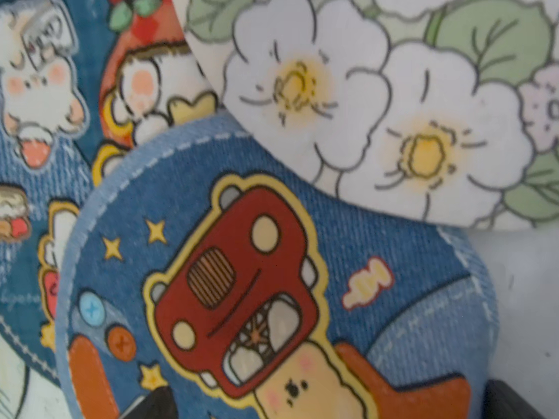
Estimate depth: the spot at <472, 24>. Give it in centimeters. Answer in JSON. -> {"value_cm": 7.8}
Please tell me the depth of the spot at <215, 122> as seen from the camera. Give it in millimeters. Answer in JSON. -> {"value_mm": 107}
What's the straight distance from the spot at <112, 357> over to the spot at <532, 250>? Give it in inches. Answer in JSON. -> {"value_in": 5.2}
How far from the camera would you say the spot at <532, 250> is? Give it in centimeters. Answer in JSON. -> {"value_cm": 8.1}
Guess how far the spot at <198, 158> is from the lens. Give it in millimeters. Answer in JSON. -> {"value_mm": 106}
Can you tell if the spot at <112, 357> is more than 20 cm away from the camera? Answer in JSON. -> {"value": false}
